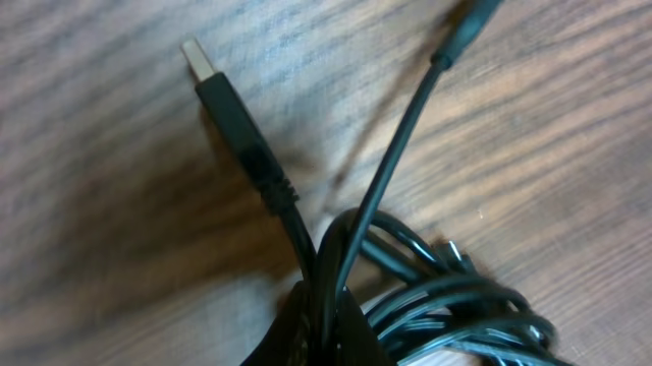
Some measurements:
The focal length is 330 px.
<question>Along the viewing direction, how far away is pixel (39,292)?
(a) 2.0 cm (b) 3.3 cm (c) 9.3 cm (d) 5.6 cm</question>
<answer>(c) 9.3 cm</answer>
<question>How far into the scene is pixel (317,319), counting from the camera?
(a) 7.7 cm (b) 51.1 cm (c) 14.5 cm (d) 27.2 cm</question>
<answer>(a) 7.7 cm</answer>
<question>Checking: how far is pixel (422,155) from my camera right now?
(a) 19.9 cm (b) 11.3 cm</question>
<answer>(b) 11.3 cm</answer>
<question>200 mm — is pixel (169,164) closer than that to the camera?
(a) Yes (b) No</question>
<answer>(a) Yes</answer>
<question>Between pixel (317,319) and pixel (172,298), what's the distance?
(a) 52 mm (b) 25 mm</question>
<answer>(a) 52 mm</answer>
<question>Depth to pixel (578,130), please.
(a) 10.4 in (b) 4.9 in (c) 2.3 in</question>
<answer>(b) 4.9 in</answer>
